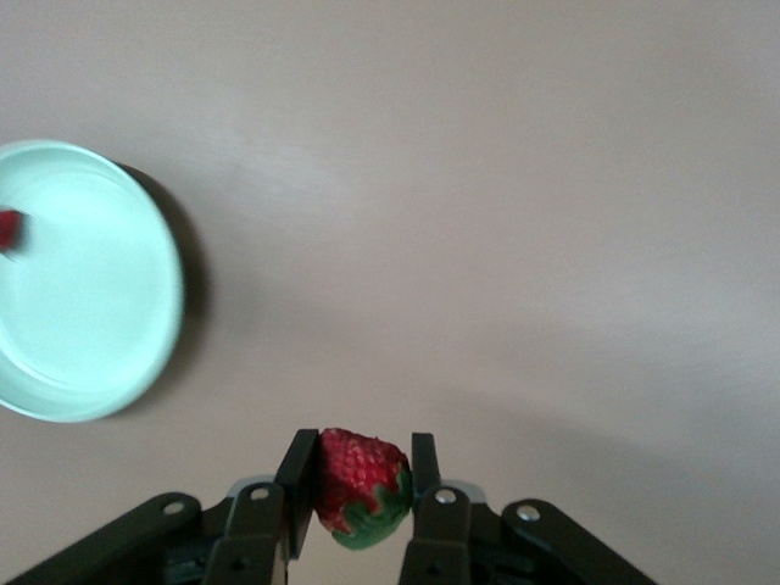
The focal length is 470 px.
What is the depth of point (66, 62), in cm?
34.5
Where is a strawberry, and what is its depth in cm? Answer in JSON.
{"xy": [360, 489], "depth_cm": 13.1}
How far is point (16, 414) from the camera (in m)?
0.373
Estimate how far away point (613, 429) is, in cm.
31.0
